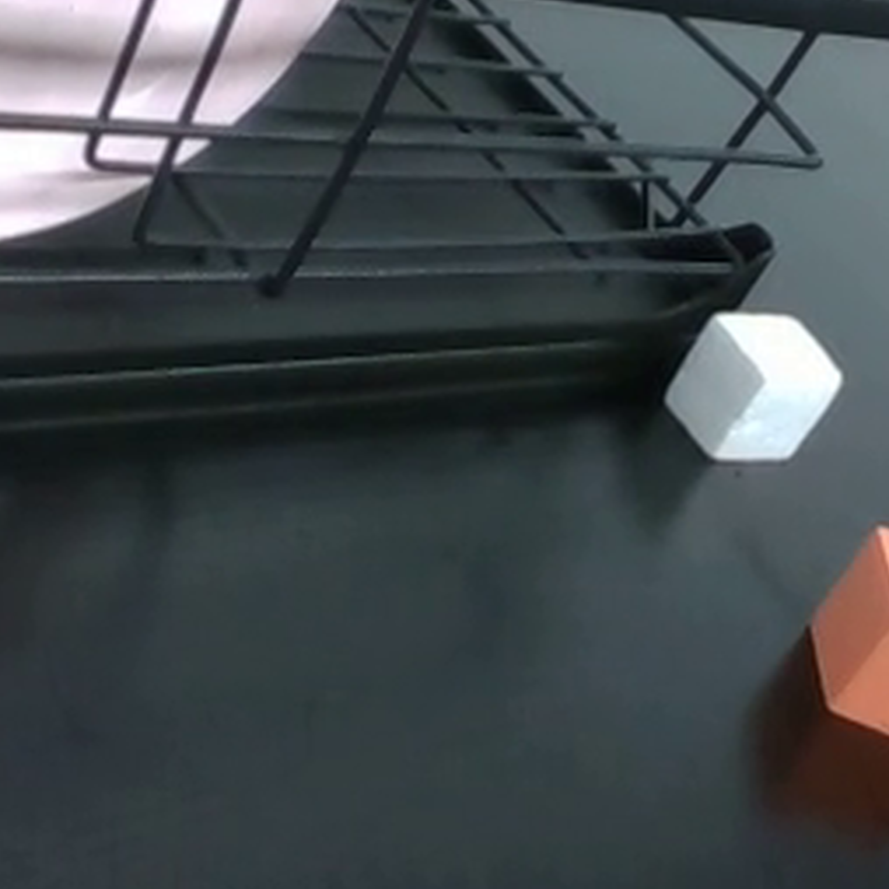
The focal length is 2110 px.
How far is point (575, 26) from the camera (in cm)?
84.4
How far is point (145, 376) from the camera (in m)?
0.489
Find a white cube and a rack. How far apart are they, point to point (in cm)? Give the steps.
White cube: at (757, 386), depth ≈ 59.9 cm
Rack: at (428, 222), depth ≈ 62.7 cm
Offset in the image plane ≈ 10.7 cm
Depth offset = 62.7 - 59.9 = 2.8 cm
Total distance = √(offset in the image plane² + depth offset²) = √(10.7² + 2.8²) = 11.1 cm
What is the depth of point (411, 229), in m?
0.615
